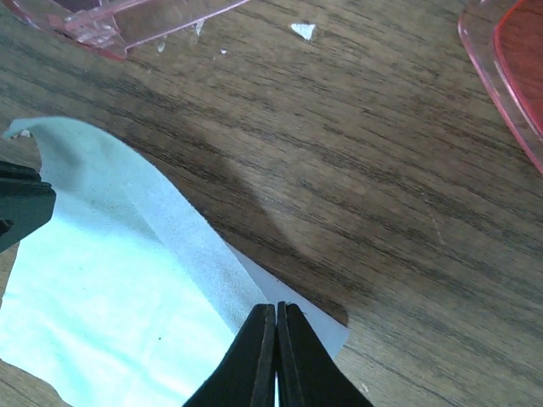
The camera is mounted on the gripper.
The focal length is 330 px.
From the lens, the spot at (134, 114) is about 12.4 centimeters away.
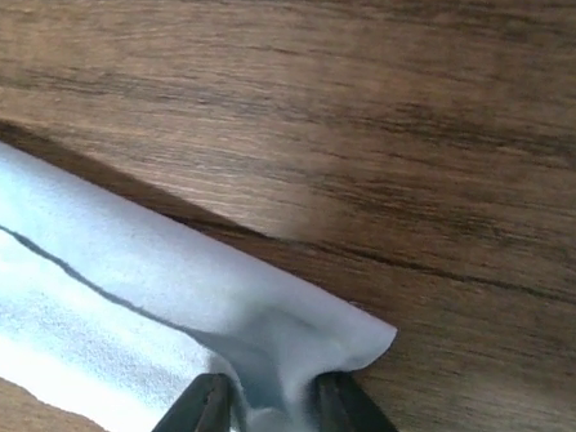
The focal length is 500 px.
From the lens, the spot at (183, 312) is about 9.1 centimeters away.
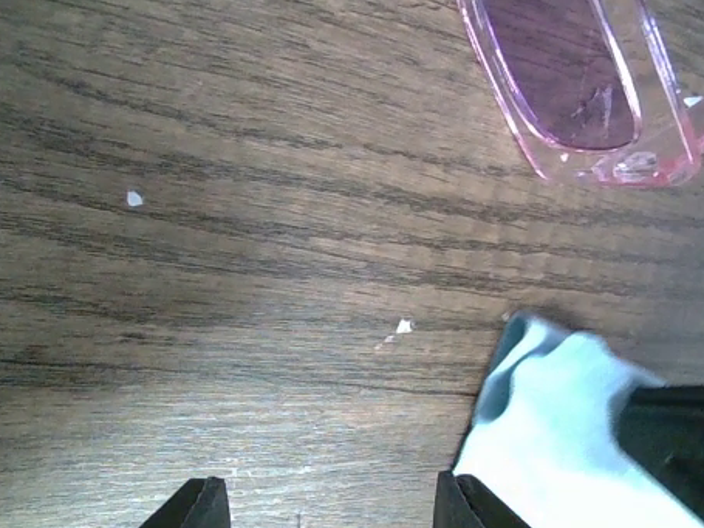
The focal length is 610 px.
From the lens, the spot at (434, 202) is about 14.7 centimeters away.
